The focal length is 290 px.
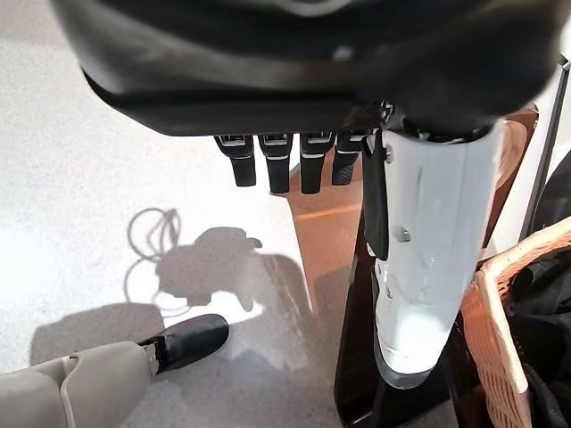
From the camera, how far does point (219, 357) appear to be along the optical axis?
18.17 inches

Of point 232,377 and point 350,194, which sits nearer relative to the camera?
point 232,377

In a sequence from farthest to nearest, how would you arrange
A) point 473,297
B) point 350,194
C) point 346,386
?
point 350,194
point 346,386
point 473,297

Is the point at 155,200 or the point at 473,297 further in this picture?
the point at 155,200

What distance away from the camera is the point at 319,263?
57.3 cm

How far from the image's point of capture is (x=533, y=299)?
0.24 metres

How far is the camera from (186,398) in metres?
0.43

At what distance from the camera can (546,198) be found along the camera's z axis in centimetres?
47.9

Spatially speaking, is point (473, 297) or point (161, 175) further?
point (161, 175)

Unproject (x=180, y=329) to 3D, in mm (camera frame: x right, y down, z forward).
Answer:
(-170, 180, 436)

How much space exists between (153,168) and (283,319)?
365 mm

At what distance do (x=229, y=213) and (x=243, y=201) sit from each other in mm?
36

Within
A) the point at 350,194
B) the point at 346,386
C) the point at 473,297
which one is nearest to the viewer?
the point at 473,297

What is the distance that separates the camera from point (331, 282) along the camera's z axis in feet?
1.86

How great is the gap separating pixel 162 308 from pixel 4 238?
255mm

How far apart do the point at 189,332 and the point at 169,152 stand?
0.33m

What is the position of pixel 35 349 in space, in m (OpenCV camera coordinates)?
(-0.359, 0.195, 0.400)

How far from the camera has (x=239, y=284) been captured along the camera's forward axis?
20.06 inches

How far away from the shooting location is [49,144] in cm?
49.5

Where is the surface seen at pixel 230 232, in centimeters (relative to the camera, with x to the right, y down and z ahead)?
(-11.7, 4.1, 53.8)

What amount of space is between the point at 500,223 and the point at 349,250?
457 mm

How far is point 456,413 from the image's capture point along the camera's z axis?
0.803 ft

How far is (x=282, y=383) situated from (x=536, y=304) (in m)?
0.39
